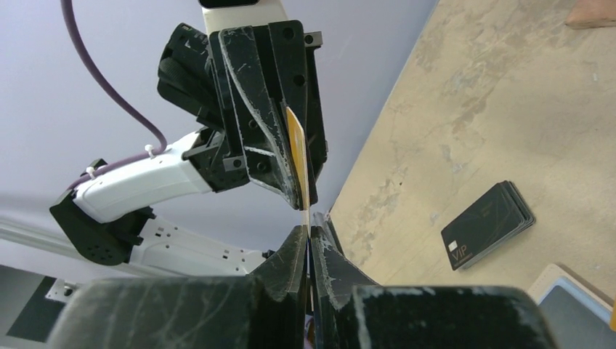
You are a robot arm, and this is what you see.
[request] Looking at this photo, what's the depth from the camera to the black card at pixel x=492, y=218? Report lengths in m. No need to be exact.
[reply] Approximately 0.31 m.
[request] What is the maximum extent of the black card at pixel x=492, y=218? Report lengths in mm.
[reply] Approximately 89 mm.
